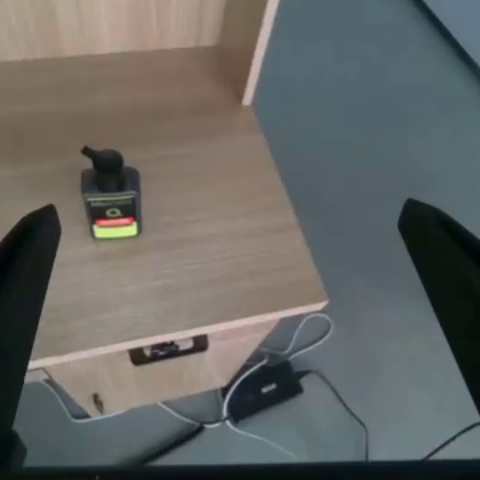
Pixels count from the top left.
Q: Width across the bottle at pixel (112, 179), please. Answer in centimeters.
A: Roughly 6.0cm.
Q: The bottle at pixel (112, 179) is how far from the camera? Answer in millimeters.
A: Roughly 451mm from the viewpoint.
